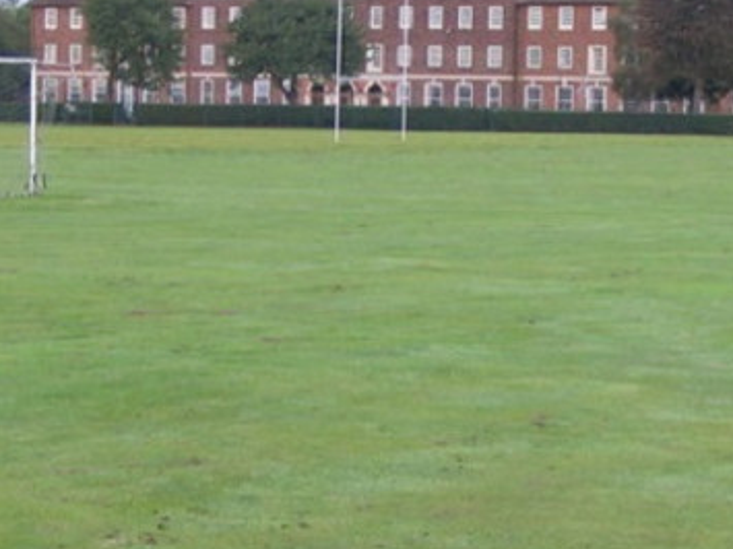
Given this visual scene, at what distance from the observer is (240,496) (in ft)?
38.3

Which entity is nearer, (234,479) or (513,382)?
(234,479)

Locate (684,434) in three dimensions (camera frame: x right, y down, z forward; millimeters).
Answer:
(2103, 1058, 13874)

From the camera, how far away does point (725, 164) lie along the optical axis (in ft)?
223

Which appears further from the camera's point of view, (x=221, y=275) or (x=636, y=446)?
(x=221, y=275)

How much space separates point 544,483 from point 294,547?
2187mm

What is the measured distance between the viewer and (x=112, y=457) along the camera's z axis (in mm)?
12805

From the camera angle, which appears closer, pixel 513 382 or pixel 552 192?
pixel 513 382

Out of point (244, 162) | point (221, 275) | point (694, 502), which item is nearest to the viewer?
point (694, 502)

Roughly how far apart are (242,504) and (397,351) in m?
6.39

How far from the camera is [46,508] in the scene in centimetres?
1130

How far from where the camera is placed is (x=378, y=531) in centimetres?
1075

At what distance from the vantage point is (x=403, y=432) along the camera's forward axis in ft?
45.1

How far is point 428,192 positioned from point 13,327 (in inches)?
1094

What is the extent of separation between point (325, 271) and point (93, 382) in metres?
10.00

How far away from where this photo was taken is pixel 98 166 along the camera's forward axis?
61.1m

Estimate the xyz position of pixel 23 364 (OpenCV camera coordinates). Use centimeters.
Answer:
(-273, 72, 1670)

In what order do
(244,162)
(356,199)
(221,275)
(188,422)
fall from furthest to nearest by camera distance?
(244,162)
(356,199)
(221,275)
(188,422)

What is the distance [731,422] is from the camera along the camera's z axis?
14.5 meters

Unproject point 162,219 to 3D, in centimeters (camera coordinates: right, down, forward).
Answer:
(-350, -94, 3591)

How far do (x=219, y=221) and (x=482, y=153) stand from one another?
43179 mm

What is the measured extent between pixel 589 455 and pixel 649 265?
1380 centimetres

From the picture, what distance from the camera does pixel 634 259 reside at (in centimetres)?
2758
